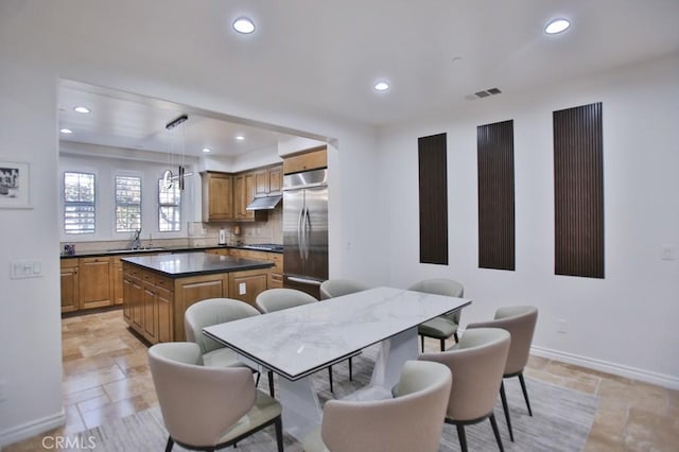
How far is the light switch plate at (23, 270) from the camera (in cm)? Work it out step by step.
Edges: (9, 270), (42, 268)
Physical size ≈ 21.2 cm
Apparent size = √((42 - 9)² + (270 - 268)²) = 33 px
Focal length ≈ 350 px
Depth = focal length × physical size / apparent size = 350 × 21.2 / 33 = 224.8 cm
